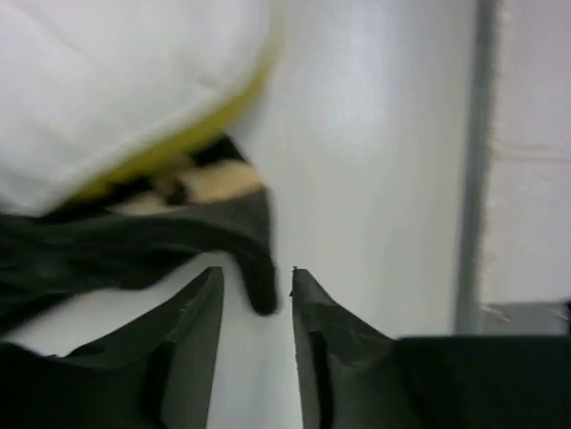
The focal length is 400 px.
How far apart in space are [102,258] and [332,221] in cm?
17.4

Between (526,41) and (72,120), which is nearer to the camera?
(72,120)

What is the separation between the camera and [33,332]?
0.265m

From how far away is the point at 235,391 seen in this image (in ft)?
1.015

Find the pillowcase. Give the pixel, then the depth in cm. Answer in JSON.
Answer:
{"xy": [75, 73], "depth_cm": 18.5}

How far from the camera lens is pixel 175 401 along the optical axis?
0.076 meters

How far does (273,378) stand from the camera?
31.5 cm

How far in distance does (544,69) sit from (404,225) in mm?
181

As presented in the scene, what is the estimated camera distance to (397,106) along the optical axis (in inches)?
12.80

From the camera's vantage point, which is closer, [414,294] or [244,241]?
[244,241]

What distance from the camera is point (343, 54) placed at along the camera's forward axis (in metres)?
0.313

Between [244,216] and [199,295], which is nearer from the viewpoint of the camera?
[199,295]

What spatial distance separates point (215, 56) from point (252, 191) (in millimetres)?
77

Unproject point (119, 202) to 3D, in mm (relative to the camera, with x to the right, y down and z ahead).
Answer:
(-88, -6, 210)

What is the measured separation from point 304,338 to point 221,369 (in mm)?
243

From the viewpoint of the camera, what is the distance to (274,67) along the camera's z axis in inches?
11.90

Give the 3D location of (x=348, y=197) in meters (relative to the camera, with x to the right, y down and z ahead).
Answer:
(0.049, -0.013, 0.321)

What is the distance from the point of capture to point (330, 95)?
31.3cm
